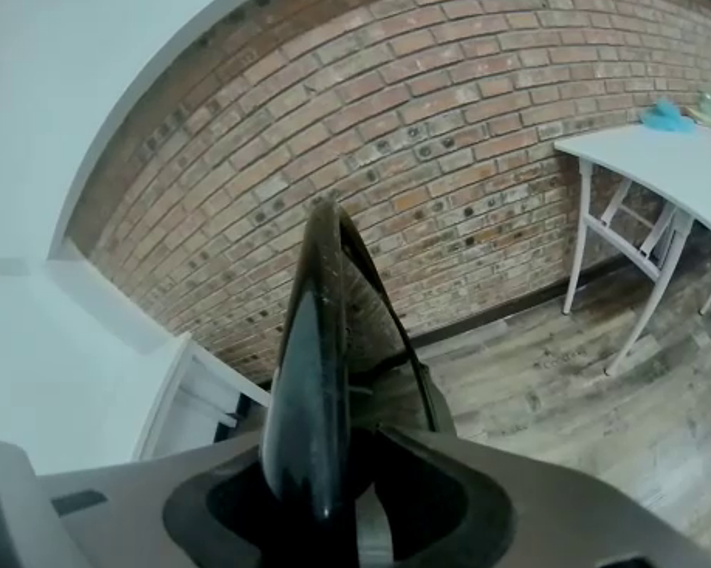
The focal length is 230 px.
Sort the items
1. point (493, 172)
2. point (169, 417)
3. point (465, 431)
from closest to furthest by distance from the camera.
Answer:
1. point (493, 172)
2. point (465, 431)
3. point (169, 417)

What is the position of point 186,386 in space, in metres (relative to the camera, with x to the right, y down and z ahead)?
(-0.931, 0.547, 1.017)

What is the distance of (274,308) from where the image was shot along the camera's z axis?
0.948 meters

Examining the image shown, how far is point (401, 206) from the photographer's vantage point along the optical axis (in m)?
0.723

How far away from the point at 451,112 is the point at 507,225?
1.409 feet

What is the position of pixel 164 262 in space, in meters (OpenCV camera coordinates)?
(-0.762, -0.108, 0.773)

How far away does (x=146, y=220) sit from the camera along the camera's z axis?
663 millimetres

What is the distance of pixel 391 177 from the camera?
66.8 cm

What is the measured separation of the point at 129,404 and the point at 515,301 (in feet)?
5.487

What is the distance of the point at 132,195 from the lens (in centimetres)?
60.3

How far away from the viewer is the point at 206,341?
3.488 feet

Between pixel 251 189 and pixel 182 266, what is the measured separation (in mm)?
452

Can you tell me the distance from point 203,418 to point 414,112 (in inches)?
66.93

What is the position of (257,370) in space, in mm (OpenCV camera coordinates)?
(-574, 505, 1235)

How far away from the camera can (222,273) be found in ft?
2.717

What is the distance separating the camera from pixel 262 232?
74.6cm

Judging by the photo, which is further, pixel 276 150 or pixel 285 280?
pixel 285 280

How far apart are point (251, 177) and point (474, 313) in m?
1.045

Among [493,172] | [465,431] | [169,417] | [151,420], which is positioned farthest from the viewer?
[169,417]

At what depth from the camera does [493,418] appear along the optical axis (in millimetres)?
737

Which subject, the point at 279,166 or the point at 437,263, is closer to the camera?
the point at 279,166

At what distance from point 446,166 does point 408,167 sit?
0.386 ft
